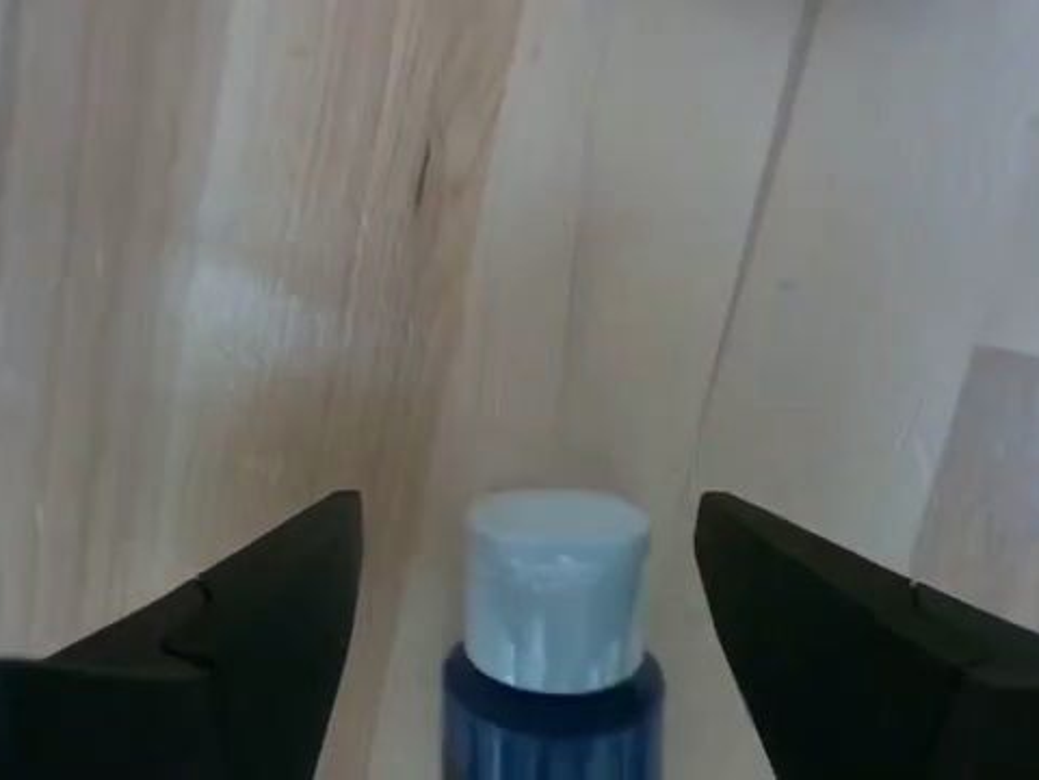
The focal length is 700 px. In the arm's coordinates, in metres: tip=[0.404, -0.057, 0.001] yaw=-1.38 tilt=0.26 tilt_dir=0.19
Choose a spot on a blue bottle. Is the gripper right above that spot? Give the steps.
Blue bottle: pixel (548, 627)
Going straight down, the gripper lands at: (545, 519)
Gap right in the image ≈ -0.001 m
Gap up in the image ≈ -0.009 m
Image right, in the arm's axes = (cos(yaw), sin(yaw)) = (cos(-1.38), sin(-1.38)) = (0.190, -0.982)
Image up, in the arm's axes = (-sin(yaw), cos(yaw)) = (0.982, 0.190)
Move = gap right × image right + gap up × image up = -0.001 × (0.190, -0.982) + (-0.009) × (0.982, 0.190) = (-0.009, -0.001) m
Target = tip + move = (0.404, -0.057) + (-0.009, -0.001) = (0.395, -0.058) m
Length of the move = √((-0.009)² + (-0.001)²) = 0.009 m
Lined up (within 0.02 m)? 0.009 < 0.02, so yes
